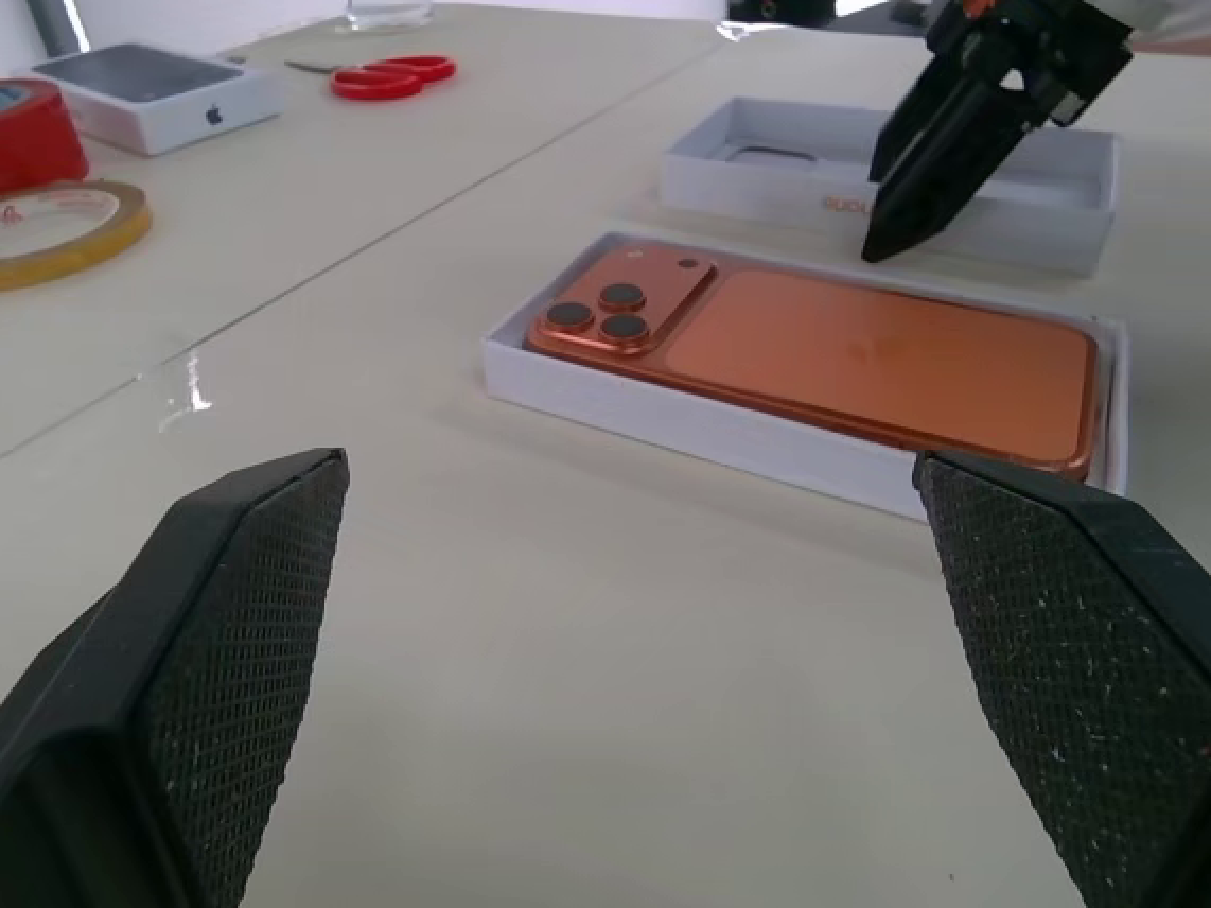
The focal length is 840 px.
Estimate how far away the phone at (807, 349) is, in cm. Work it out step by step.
Real span ≈ 15.7 cm
Edge pixels: (555, 299), (1096, 408)
Span in the image = √((1096 - 555)² + (408 - 299)²) = 552 px
Depth = focal length × real span / span in the image = 840 × 15.7 / 552 = 23.9 cm
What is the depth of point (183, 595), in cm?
6.5
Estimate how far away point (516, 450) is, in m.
0.250
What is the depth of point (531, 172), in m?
0.433
